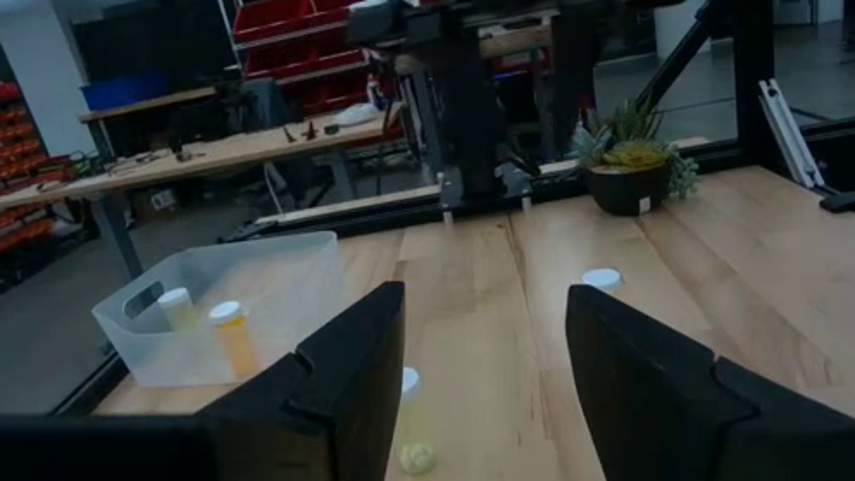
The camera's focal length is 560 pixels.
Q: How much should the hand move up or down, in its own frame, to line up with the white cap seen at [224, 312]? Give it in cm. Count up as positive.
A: -18
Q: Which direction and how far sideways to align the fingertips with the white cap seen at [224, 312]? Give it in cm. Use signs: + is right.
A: -20
